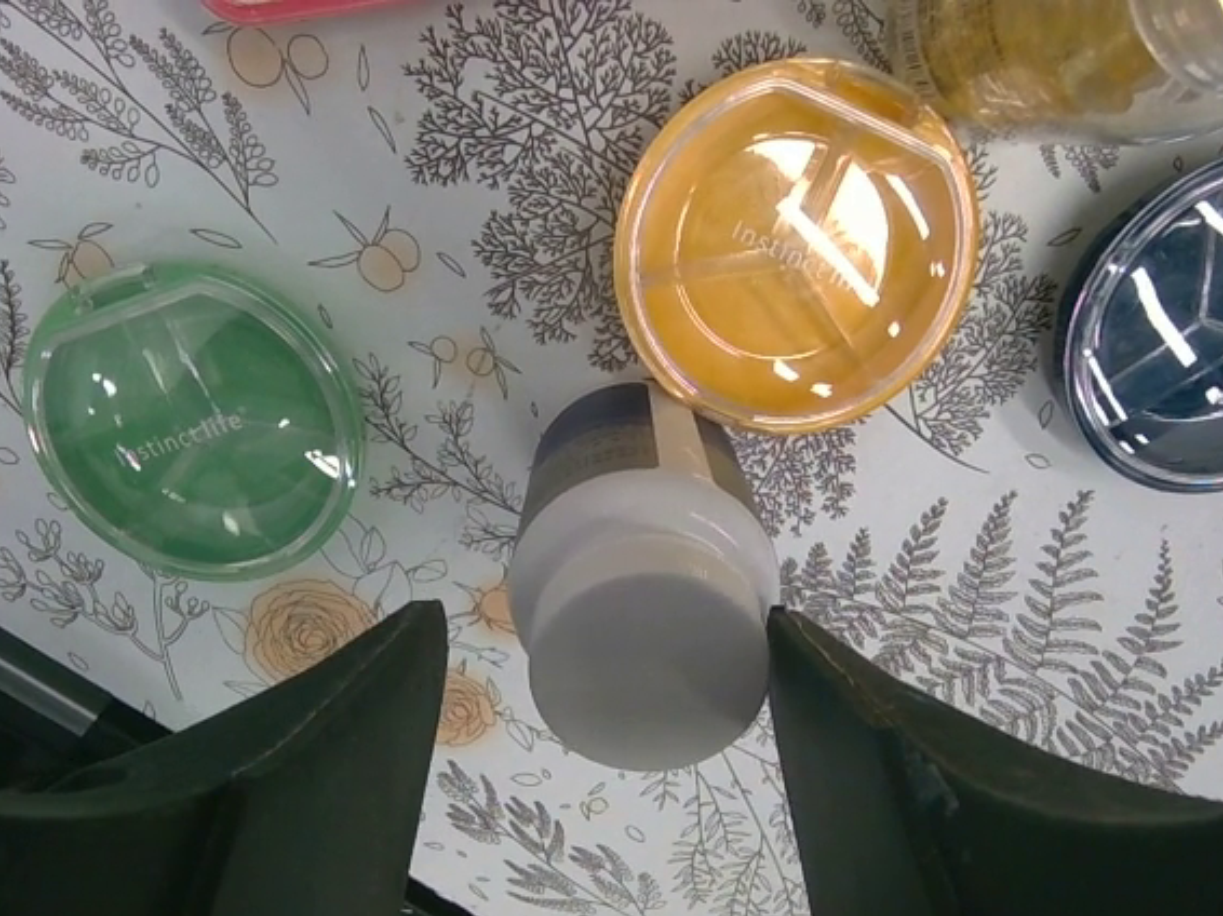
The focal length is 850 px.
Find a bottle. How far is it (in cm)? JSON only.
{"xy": [642, 616], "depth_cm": 13.2}
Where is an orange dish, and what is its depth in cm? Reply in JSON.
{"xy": [796, 243], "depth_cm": 17.8}
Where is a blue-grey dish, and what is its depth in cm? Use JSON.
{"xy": [1213, 314], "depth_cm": 18.3}
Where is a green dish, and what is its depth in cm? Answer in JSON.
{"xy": [193, 418], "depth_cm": 19.0}
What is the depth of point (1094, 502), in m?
0.217
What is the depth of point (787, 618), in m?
0.135
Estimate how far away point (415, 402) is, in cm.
20.5
